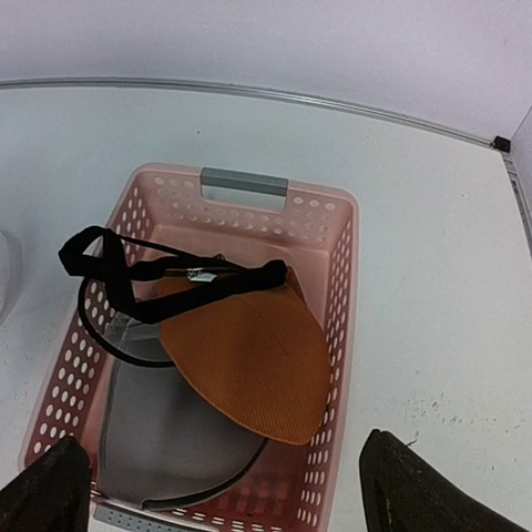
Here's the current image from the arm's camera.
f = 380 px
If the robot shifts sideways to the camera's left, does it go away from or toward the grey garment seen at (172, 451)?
Toward.
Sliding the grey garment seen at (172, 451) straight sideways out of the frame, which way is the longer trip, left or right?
Right.
